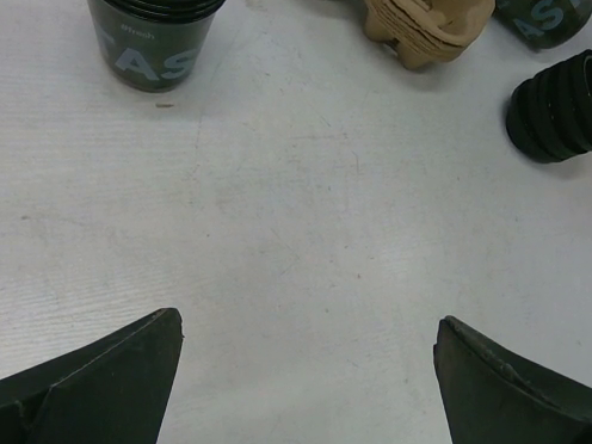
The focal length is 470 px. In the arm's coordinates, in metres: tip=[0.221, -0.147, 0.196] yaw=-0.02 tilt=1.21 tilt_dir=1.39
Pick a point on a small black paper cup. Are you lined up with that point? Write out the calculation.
Small black paper cup: at (150, 19)
Where the gripper would land, going straight down: (211, 367)
Error right in the image ~ -0.064 m
Error up in the image ~ 0.176 m
Image right, in the arm's axes = (cos(yaw), sin(yaw)) = (cos(-0.02), sin(-0.02)) = (1.000, -0.020)
Image up, in the arm's axes = (-sin(yaw), cos(yaw)) = (0.020, 1.000)
Move = error right * image right + error up * image up = -0.064 * (1.000, -0.020) + 0.176 * (0.020, 1.000) = (-0.060, 0.177) m
Goal = tip + move = (0.221, -0.147) + (-0.060, 0.177) = (0.161, 0.030) m
Distance to move = sqrt((-0.060)**2 + 0.177**2) = 0.187 m
Lined up (within 0.02 m)? 0.187 >= 0.02, so no
